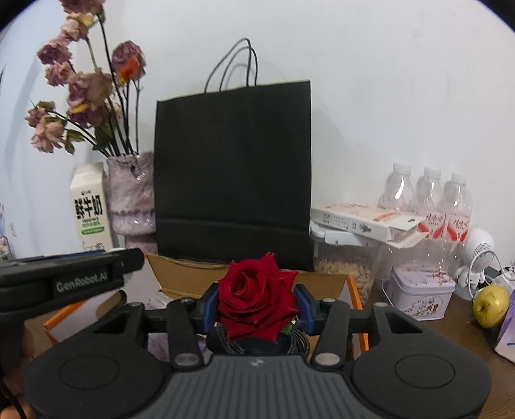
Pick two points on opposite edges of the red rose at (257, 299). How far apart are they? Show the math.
Real size ≈ 4.5 cm
Endpoints: (257, 338), (259, 259)
Size in pixels = √((259 - 257)² + (338 - 259)²) = 79 px
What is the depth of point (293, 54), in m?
0.344
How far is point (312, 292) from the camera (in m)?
0.327
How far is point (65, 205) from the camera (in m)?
0.613
